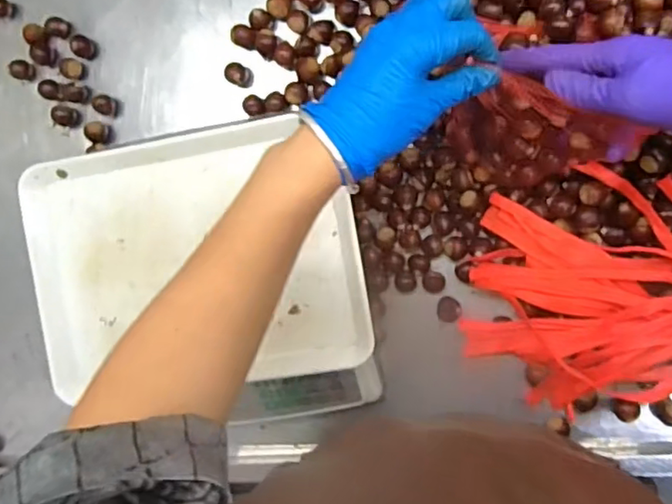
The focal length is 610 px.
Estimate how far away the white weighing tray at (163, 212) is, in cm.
51.3
